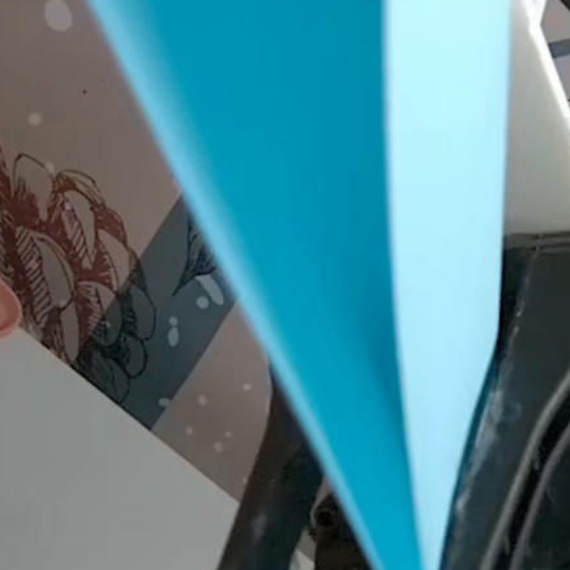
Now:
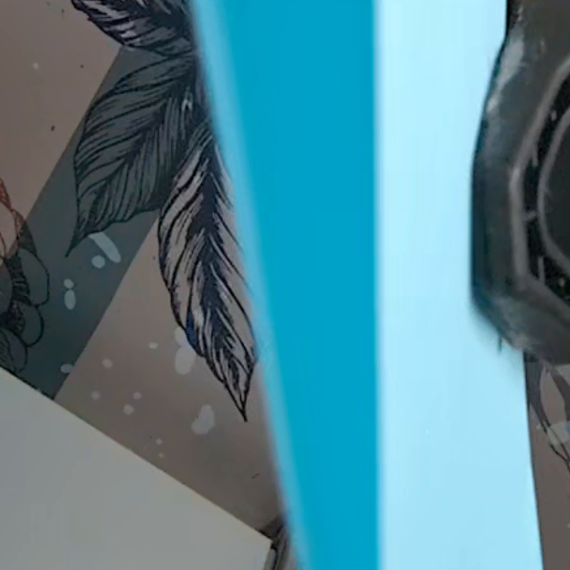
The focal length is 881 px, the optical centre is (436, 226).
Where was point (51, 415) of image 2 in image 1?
[147, 446]
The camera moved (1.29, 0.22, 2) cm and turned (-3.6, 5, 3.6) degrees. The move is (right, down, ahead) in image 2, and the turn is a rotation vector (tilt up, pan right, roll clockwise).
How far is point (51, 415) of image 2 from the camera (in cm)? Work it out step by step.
In image 1: (147, 446)
Lens distortion: small, but non-square pixels can throw off triangulation
Depth ≈ 65.8 cm
